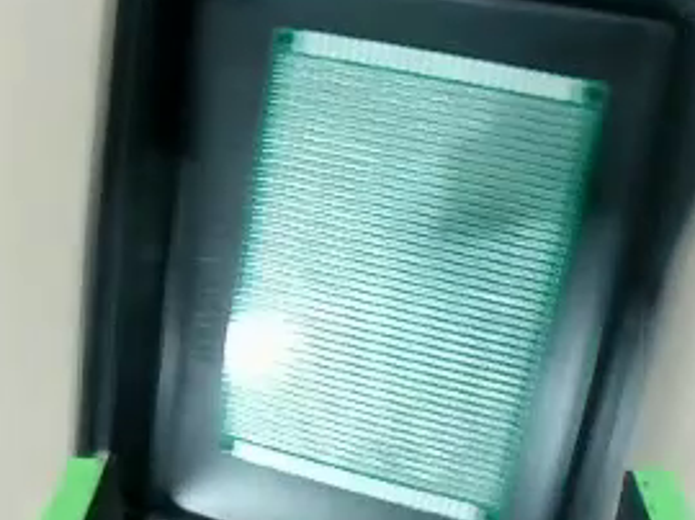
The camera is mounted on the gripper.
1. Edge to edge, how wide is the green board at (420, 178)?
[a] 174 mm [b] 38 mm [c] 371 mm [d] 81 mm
[d]
